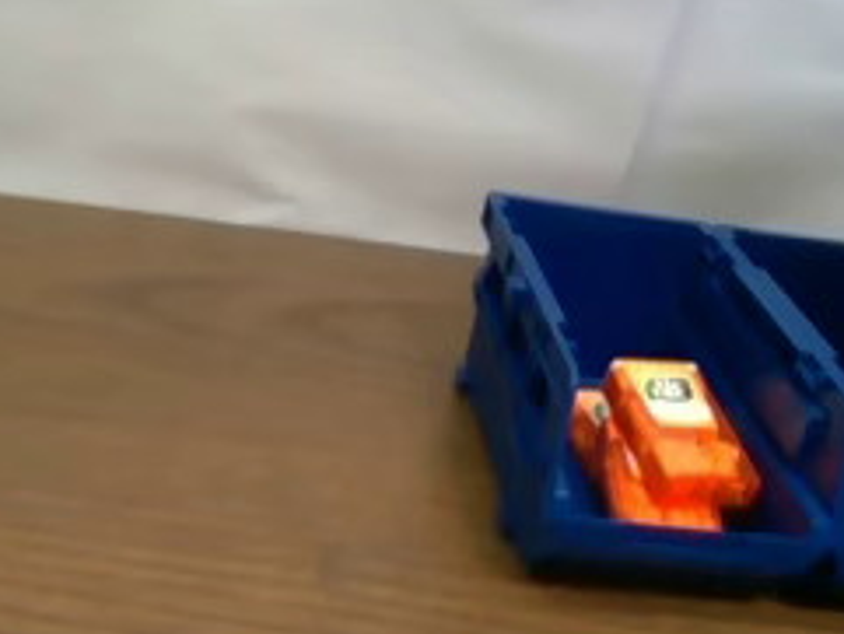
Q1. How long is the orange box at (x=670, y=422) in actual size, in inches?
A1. Roughly 2.3 in.

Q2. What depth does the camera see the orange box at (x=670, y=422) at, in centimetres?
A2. Roughly 40.2 cm.

